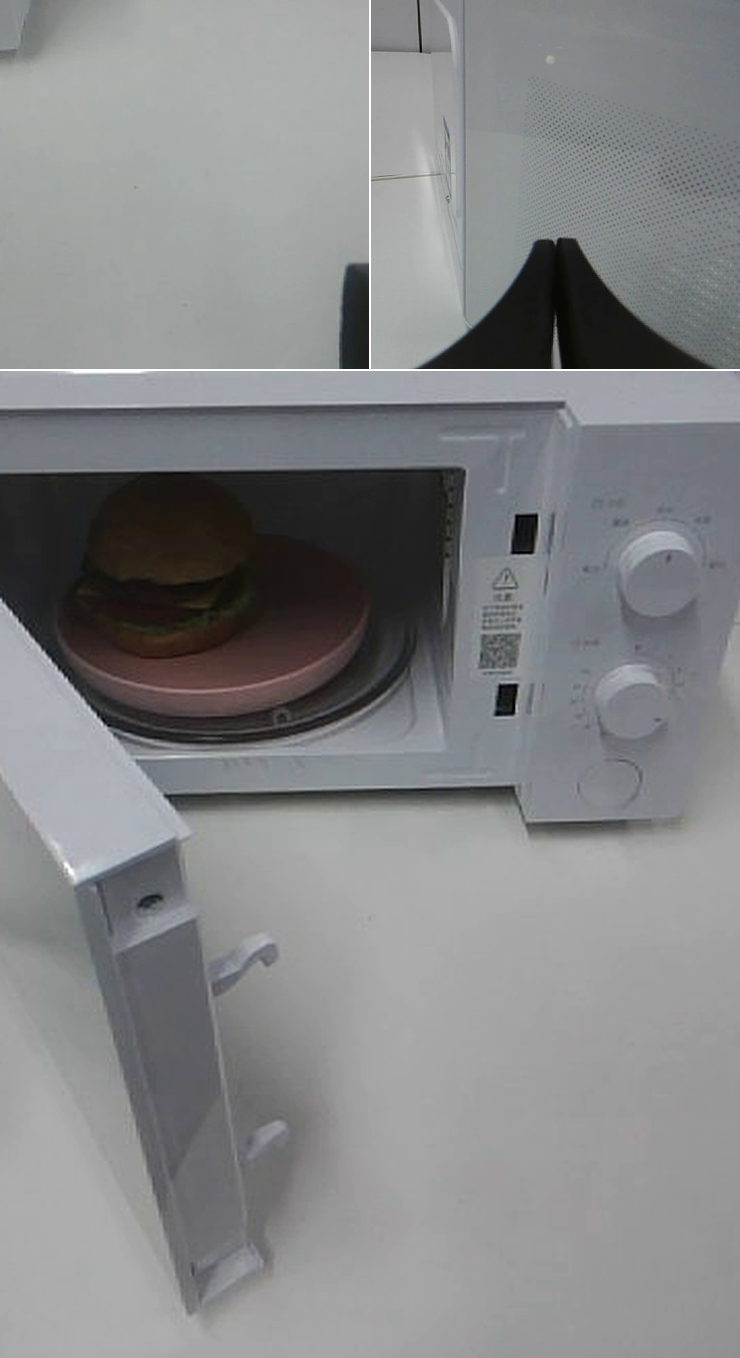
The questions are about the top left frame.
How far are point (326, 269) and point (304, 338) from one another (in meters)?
0.045

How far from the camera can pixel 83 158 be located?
469mm

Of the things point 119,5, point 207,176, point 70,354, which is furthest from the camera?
point 119,5

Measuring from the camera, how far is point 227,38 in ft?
1.798

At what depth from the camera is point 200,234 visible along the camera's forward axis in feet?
1.429

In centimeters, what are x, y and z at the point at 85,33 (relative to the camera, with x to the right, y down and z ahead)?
(-7.4, -11.3, 54.8)

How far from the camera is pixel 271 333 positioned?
0.398 metres

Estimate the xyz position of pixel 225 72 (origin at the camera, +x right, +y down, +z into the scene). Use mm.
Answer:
(29, -79, 525)

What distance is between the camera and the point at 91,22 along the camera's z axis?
55.6 centimetres

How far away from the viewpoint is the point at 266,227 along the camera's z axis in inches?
17.37

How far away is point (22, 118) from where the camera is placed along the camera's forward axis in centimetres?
49.0

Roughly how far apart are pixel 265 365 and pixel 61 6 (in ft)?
1.056

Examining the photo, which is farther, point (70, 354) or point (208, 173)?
point (208, 173)

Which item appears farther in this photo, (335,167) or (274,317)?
(335,167)

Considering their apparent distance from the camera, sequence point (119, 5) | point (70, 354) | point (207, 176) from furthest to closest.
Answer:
1. point (119, 5)
2. point (207, 176)
3. point (70, 354)

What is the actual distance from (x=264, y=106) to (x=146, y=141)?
0.279 feet

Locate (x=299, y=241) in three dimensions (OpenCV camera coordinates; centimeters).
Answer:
(6.5, 3.2, 43.5)

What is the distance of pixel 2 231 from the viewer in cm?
43.2

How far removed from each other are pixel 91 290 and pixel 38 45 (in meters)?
0.214

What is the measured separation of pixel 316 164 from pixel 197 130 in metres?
0.078

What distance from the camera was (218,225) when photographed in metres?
0.440

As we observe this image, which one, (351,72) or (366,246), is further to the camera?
(351,72)

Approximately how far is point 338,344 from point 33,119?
0.237 meters
